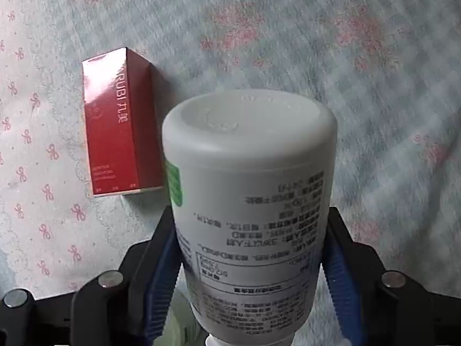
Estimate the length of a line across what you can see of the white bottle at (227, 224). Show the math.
True span ≈ 4.0 cm
Opposite edges: (175, 220), (324, 233)
Apparent span = √((324 − 175)² + (233 − 220)²) = 150 px
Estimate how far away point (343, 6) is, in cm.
23.8
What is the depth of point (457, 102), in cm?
21.5
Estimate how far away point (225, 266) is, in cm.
7.7
